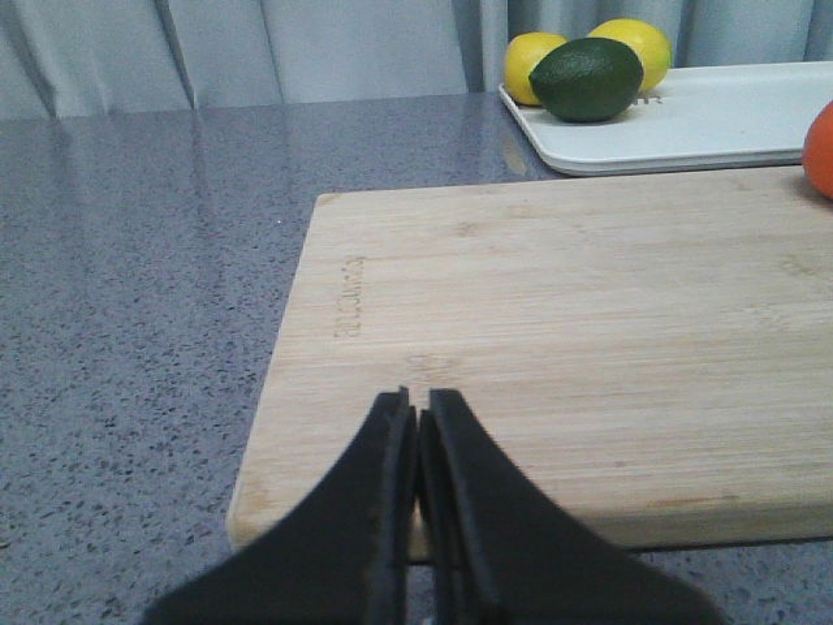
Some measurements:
Estimate the left/right move needed to align the gripper with the wooden cutting board near <631, 326>. Round it. Use a full sentence. The left-right offset of the wooden cutting board near <631, 326> with respect to the end effector is 8 centimeters to the right.
Question for the scene: gripper goes 5 centimeters ahead in its facing direction — is the wooden cutting board near <631, 326> still beyond it? yep
